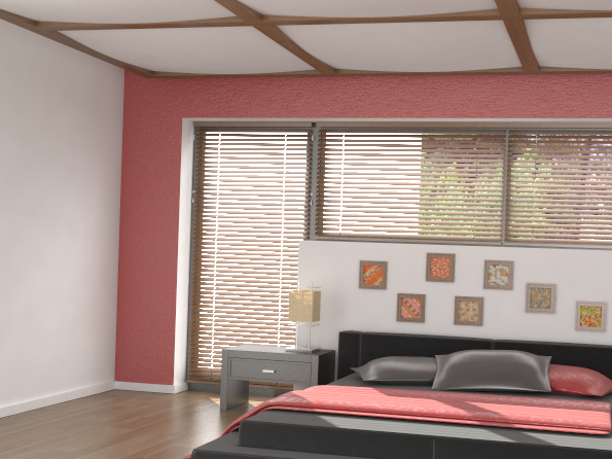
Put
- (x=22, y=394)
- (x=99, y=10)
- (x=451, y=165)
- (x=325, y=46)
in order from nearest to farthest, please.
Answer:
(x=99, y=10) → (x=325, y=46) → (x=22, y=394) → (x=451, y=165)

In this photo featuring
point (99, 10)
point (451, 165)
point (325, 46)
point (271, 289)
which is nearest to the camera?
point (99, 10)

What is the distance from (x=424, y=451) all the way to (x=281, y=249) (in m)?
3.20

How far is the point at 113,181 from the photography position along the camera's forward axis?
23.4 feet

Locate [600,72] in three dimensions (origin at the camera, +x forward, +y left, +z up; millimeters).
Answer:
(5885, -1926, 1030)

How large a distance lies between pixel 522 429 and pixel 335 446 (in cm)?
88

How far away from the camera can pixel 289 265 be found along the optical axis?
6.97 meters

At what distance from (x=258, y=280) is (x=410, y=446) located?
320cm

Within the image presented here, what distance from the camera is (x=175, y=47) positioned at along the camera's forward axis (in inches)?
226

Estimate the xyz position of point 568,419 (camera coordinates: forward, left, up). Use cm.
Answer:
(421, -124, -90)

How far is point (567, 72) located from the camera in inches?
234

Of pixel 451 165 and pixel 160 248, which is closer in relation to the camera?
pixel 451 165

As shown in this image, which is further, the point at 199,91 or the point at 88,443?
the point at 199,91

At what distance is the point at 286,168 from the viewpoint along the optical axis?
23.0ft

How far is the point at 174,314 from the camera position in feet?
23.2

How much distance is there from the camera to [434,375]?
559 cm

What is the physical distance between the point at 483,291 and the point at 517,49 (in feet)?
5.61

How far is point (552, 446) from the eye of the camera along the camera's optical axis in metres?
3.83

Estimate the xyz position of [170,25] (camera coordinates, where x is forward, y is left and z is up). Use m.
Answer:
(5.30, 0.76, 1.15)

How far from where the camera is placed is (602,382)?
17.5ft

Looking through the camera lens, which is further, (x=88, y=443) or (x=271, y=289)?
(x=271, y=289)

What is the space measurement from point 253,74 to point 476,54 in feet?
5.89

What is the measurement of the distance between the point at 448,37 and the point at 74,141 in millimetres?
2890
